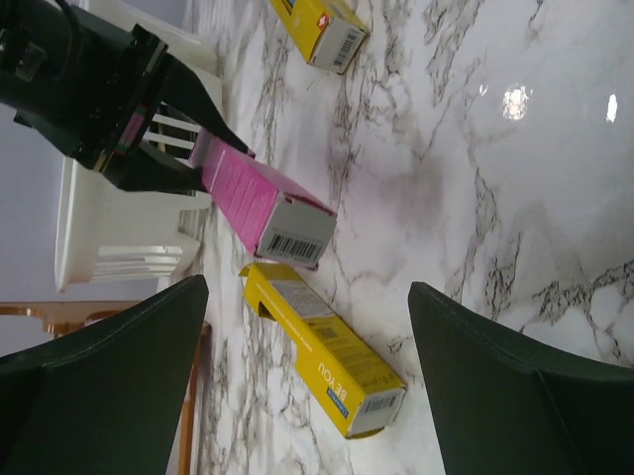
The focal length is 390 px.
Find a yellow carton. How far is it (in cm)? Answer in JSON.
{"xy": [355, 386], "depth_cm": 21.6}
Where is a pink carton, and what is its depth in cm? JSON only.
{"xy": [282, 225], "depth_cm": 17.2}
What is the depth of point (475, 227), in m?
0.20
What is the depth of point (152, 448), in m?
0.11
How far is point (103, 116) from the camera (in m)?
0.20
